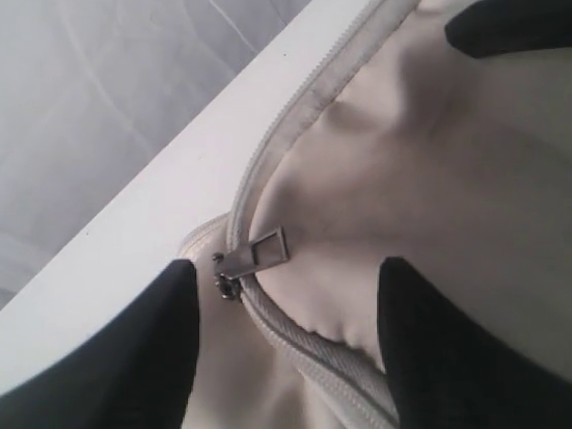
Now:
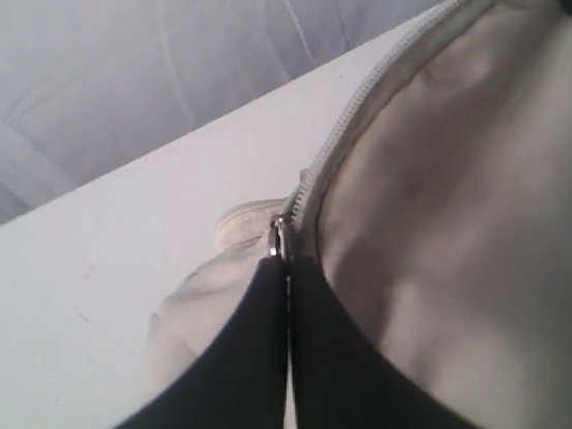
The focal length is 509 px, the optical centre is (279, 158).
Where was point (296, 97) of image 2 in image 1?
[247, 90]
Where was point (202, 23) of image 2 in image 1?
[127, 46]
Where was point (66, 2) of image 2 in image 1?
out of view
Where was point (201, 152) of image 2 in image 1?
[168, 178]
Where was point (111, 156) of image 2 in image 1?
[81, 213]
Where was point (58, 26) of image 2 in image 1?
out of view
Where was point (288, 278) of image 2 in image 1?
on the gripper
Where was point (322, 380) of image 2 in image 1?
on the gripper
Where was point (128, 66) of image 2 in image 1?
[64, 116]
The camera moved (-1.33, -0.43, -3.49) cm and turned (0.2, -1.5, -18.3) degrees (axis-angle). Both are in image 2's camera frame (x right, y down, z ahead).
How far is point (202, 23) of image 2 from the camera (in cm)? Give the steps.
In image 1: (127, 46)
Lens distortion: small
With the camera's turn undone = (127, 46) rotated by (-0.2, 1.5, 18.3) degrees = (183, 9)
Shift in x = 183 − 202 = -19 px
Pixels from centre = 183 − 279 = -96 px
Depth = (focal length × move right − pixels from centre × move ahead) ÷ shift = (509 × (-1.33) − (-96) × (-3.49)) ÷ (-19) = (-676.97 − 335.04) ÷ (-19) = -1012.01 ÷ (-19) = 53.3 cm
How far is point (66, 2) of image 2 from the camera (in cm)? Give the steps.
In image 1: out of view, so can't triangulate
Estimated depth ≈ 47.0 cm
